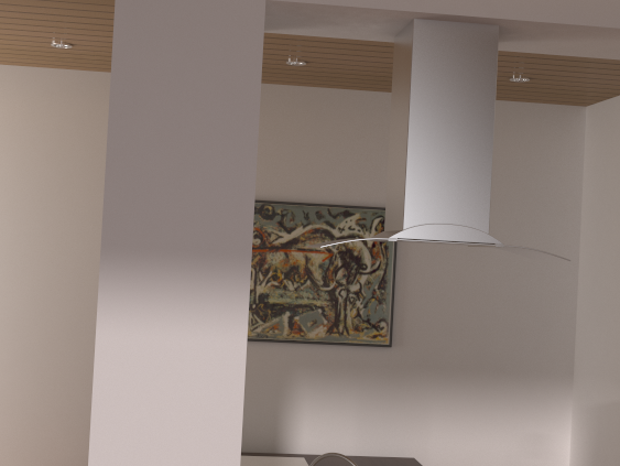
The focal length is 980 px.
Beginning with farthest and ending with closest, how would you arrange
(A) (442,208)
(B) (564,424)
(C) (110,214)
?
1. (B) (564,424)
2. (A) (442,208)
3. (C) (110,214)

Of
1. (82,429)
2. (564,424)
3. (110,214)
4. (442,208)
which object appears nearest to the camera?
(110,214)

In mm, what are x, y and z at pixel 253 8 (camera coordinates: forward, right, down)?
(2624, -152, -605)

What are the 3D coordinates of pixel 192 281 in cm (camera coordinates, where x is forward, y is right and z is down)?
(259, -31, 13)

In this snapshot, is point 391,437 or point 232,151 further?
point 391,437

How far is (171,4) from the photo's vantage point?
2.59 meters

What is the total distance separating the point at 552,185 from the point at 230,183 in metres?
3.58

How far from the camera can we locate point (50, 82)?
17.8ft

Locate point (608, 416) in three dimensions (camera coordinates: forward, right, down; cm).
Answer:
(532, 161, 99)

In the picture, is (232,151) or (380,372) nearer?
(232,151)

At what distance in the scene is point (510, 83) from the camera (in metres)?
5.18

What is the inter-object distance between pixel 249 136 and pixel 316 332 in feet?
10.1

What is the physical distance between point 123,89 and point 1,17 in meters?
1.92

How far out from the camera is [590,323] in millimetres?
5603

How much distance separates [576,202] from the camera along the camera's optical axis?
5.81 metres

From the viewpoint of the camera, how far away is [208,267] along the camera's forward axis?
260 centimetres

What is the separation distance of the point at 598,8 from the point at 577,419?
11.5 ft

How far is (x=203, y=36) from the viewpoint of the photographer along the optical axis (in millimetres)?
2604

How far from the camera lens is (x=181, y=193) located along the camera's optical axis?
2.59 meters

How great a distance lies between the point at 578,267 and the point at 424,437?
136 cm

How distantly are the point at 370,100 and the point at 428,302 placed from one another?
122 cm

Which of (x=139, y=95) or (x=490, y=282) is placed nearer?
(x=139, y=95)

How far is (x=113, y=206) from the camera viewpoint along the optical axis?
257 centimetres
